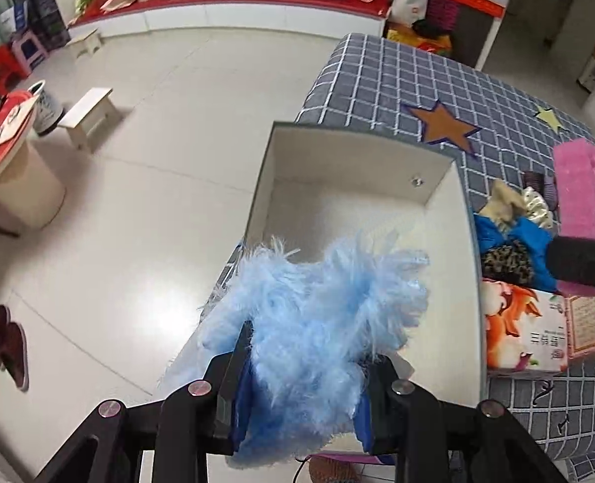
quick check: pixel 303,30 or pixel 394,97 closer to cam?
Pixel 394,97
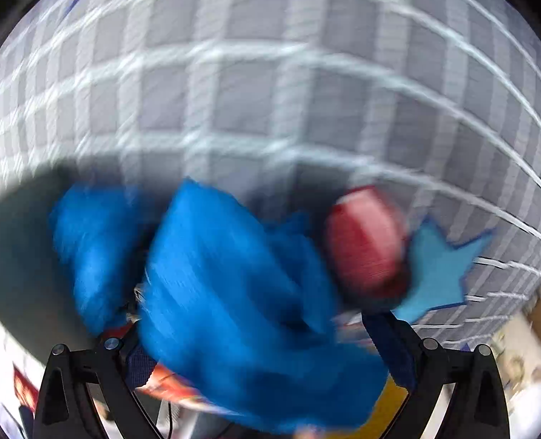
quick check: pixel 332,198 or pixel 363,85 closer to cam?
Pixel 363,85
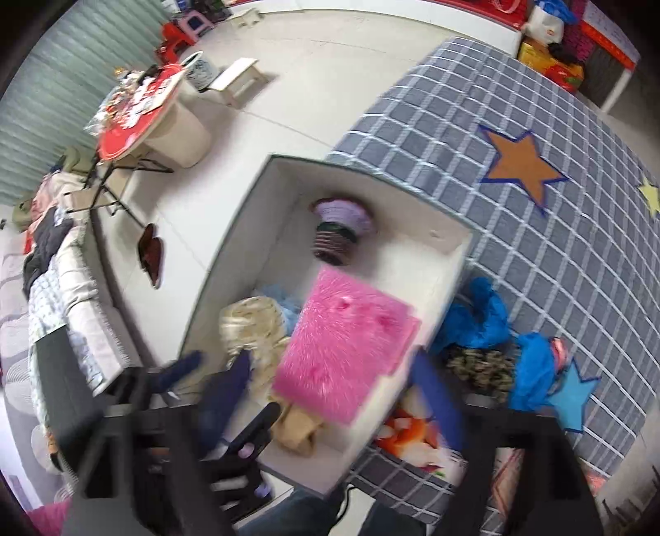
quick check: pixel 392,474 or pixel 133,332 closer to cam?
Pixel 392,474
